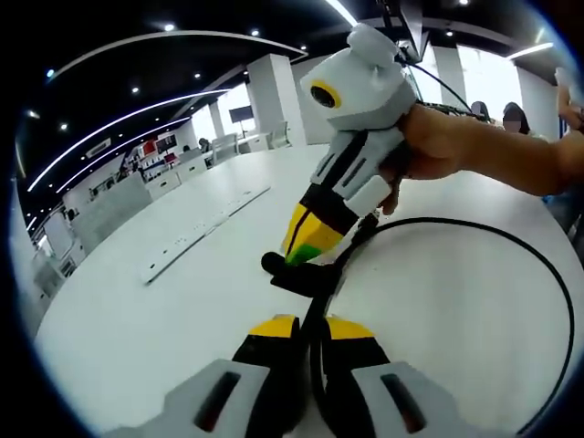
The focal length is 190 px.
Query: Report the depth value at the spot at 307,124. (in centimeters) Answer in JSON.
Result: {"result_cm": 474.9}
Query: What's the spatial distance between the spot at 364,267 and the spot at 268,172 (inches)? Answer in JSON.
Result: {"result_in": 15.4}
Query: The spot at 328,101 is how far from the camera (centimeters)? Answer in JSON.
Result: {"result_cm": 12.8}
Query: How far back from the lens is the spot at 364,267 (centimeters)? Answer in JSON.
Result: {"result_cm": 16.0}
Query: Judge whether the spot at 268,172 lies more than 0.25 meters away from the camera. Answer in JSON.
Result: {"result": true}
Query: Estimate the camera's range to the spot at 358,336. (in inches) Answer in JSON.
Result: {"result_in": 3.2}
